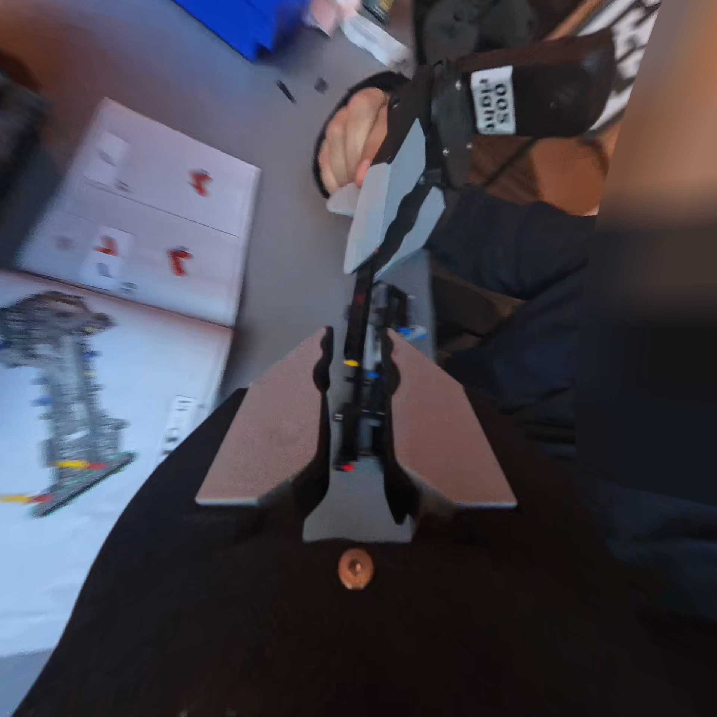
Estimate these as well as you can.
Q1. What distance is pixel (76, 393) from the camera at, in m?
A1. About 0.18 metres.

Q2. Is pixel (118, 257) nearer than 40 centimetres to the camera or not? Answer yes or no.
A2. yes

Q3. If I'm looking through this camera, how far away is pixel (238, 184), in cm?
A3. The camera is 30 centimetres from pixel (238, 184).

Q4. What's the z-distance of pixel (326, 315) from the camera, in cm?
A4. 31 centimetres.

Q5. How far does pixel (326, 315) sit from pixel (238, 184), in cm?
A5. It comes to 16 centimetres.

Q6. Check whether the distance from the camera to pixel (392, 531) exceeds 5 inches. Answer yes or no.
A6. yes

